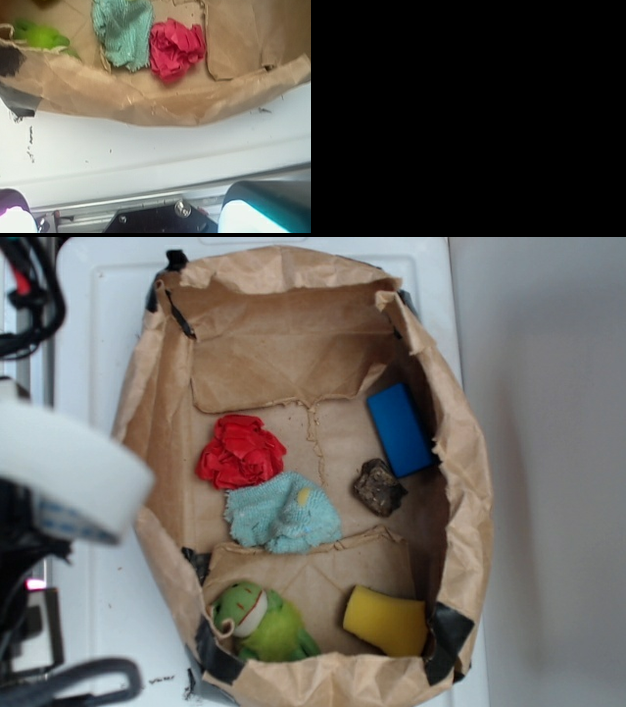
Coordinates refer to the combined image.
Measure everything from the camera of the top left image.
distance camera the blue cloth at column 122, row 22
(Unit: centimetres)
The depth is 21.6 cm.
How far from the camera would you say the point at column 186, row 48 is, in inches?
That's 8.4 in.
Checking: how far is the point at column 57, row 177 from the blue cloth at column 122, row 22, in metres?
Estimated: 0.164 m.
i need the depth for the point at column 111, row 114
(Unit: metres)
It's 0.141 m away.
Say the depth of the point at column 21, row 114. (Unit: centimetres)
I'd estimate 24.7 cm.
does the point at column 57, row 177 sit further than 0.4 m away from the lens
No.
